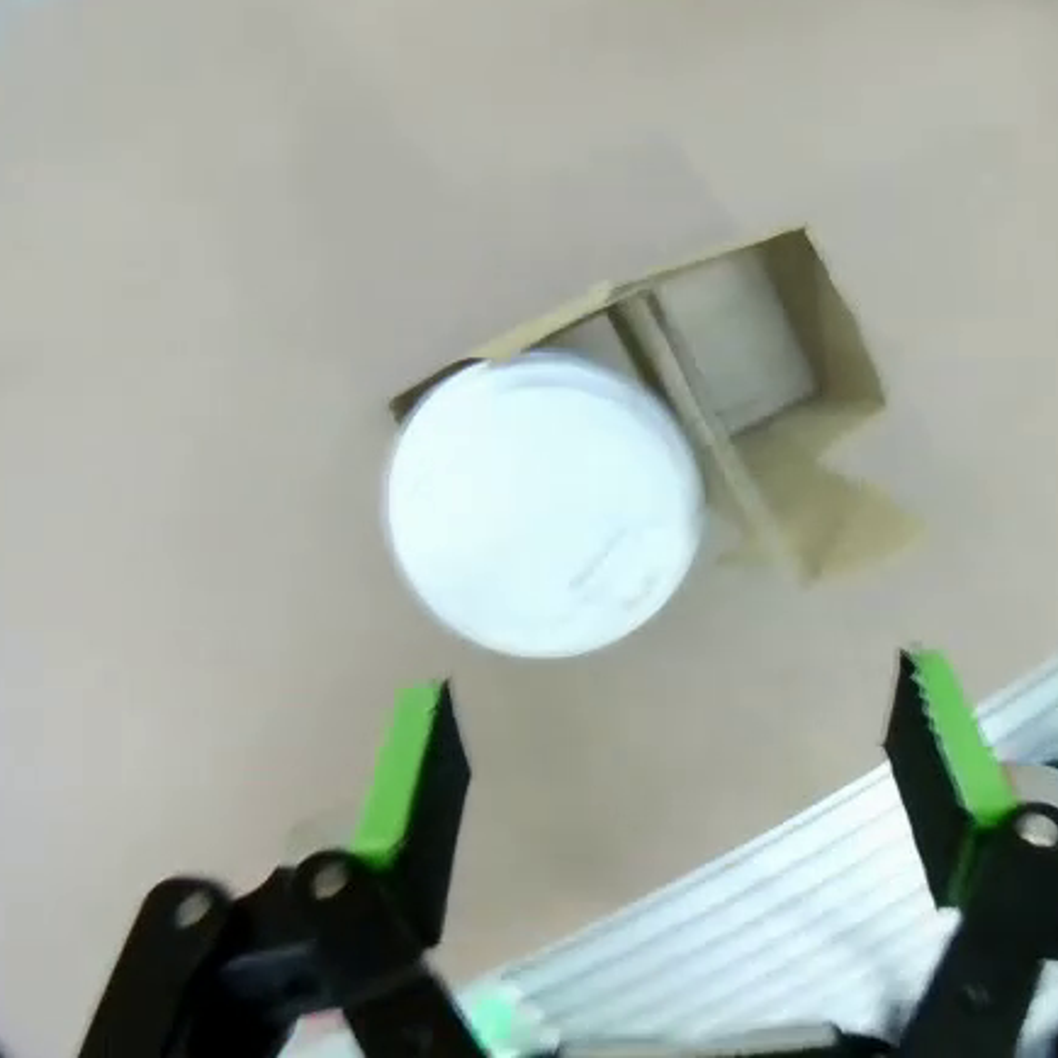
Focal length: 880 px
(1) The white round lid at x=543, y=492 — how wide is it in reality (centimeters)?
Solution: About 9.3 cm.
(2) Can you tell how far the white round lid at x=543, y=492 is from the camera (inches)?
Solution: About 9.9 in.
